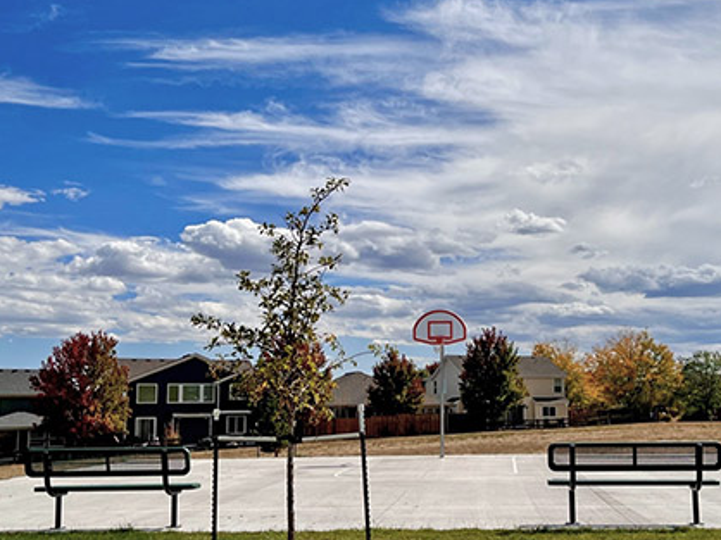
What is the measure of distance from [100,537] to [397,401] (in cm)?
5329

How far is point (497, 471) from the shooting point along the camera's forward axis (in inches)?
685

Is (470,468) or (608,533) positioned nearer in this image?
(608,533)

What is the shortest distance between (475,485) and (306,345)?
7777 mm

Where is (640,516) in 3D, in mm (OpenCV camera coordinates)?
(3273, 2889, 9706)

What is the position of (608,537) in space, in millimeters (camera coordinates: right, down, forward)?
(2413, 2614, 8123)

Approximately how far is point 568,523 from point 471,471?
857 cm

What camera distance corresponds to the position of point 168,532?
929cm

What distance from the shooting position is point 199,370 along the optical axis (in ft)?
193

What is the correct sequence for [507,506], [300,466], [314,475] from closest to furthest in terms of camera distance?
[507,506] → [314,475] → [300,466]

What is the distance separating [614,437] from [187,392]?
32.4 meters

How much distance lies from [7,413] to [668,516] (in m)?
55.7

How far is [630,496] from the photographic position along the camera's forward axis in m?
11.8

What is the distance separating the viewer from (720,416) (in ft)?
243

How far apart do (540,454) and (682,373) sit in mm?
53683

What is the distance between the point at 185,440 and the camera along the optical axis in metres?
57.9

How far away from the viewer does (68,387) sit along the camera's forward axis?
48.6 m

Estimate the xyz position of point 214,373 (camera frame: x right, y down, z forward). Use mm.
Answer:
(-1194, 863, 7208)

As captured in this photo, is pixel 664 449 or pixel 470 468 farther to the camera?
pixel 470 468

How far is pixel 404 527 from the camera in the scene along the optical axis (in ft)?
30.4

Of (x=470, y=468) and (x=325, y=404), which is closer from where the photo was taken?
(x=325, y=404)

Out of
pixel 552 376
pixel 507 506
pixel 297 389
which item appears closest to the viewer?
pixel 297 389

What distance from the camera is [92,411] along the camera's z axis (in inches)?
1916
